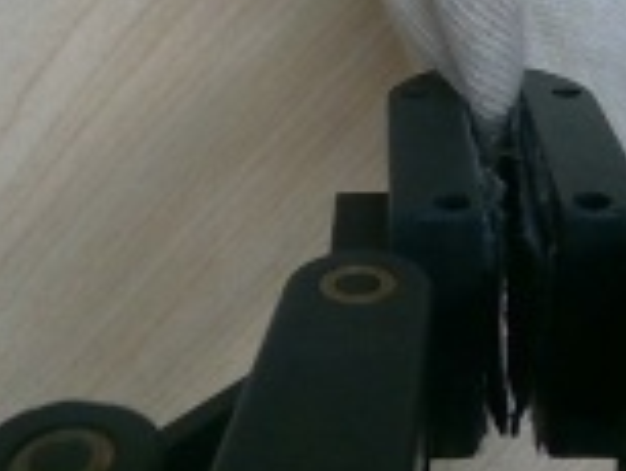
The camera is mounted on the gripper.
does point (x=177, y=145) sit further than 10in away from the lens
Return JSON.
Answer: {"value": false}
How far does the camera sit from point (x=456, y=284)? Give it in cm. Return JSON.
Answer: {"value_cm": 8.3}
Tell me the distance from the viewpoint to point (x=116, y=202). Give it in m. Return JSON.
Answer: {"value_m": 0.127}
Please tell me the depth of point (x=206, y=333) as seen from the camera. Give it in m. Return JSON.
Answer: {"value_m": 0.133}
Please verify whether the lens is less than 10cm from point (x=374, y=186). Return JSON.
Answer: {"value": false}
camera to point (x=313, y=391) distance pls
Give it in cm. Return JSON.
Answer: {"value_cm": 6.5}
